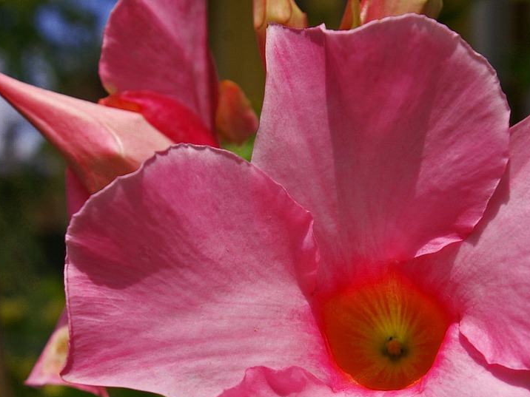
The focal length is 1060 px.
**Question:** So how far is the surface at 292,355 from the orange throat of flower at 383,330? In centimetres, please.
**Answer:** 2 centimetres

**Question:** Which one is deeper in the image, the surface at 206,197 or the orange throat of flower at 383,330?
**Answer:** the orange throat of flower at 383,330

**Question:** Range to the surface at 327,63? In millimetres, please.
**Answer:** 119 millimetres

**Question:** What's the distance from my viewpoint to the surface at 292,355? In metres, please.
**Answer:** 0.13 metres

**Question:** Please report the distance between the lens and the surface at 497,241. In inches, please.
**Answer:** 5 inches

